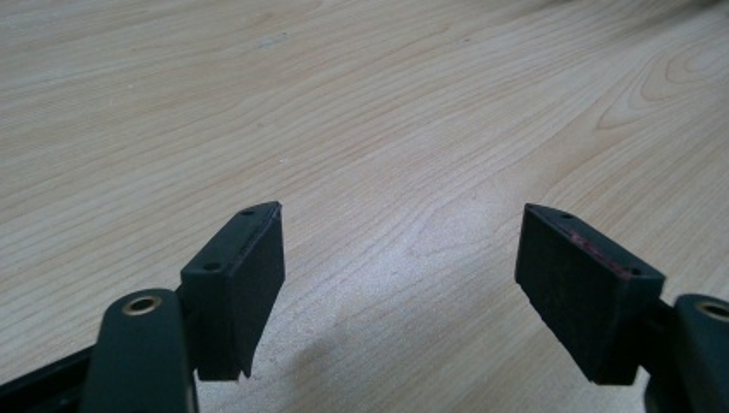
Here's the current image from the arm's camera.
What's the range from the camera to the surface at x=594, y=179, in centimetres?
16.7
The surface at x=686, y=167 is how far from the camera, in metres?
0.172
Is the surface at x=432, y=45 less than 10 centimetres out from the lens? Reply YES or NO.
NO
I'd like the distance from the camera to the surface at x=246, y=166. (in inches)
6.7
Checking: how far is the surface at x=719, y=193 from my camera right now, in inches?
6.4
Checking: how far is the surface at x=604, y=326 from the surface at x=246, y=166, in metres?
0.148
